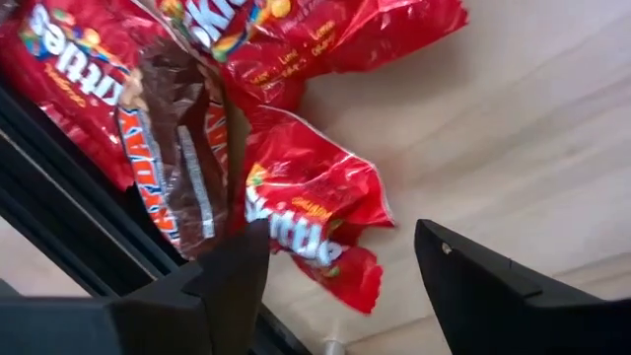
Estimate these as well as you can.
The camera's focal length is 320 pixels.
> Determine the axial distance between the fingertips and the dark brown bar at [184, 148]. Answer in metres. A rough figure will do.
Looks like 0.01 metres.
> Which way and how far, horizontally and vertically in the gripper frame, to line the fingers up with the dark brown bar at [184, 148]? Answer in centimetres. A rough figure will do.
Move 6 centimetres to the left and 3 centimetres up.
